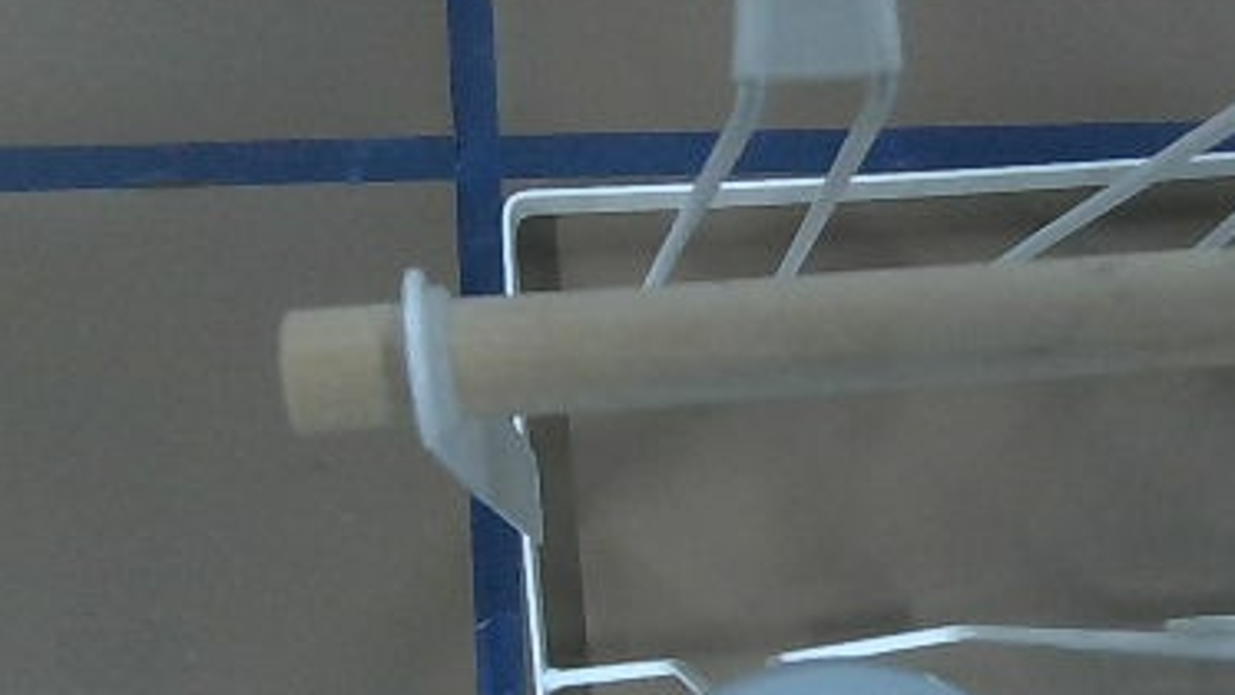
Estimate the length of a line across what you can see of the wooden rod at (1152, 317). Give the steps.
True span ~ 1.2 cm
Edge pixels: (1148, 254), (1156, 366)
Span in the image = sqrt((1156 - 1148)**2 + (366 - 254)**2) = 112 px
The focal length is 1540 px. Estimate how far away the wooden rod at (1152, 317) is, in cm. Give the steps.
Distance = focal length * true span / span in the image = 1540 * 1.2 / 112 = 16.5 cm
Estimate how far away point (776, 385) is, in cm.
16.8
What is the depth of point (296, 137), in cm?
33.7
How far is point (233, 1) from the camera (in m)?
0.34
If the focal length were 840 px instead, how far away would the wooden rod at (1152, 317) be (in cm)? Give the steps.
Distance = focal length * true span / span in the image = 840 * 1.2 / 112 = 9.0 cm
